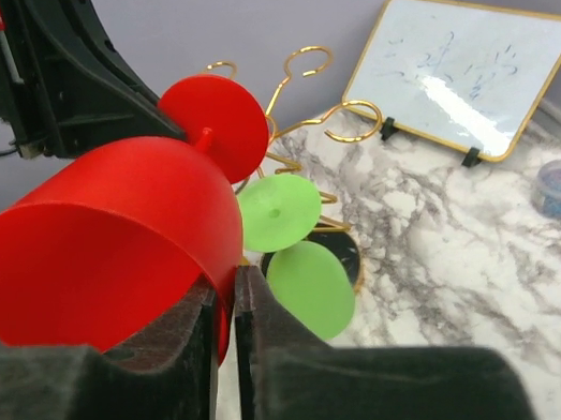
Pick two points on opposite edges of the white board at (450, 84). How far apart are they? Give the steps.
Physical size ≈ 21.1 cm
Endpoints: (427, 137), (486, 6)
Apparent size = sqrt((486 - 427)^2 + (137 - 6)^2) = 144 px
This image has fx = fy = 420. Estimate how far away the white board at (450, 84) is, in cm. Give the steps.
Depth = focal length * physical size / apparent size = 420 * 21.1 / 144 = 61.5 cm
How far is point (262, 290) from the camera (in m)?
0.11
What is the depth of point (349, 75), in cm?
82.2
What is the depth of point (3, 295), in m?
0.13
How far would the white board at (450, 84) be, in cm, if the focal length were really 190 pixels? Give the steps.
Depth = focal length * physical size / apparent size = 190 * 21.1 / 144 = 27.8 cm
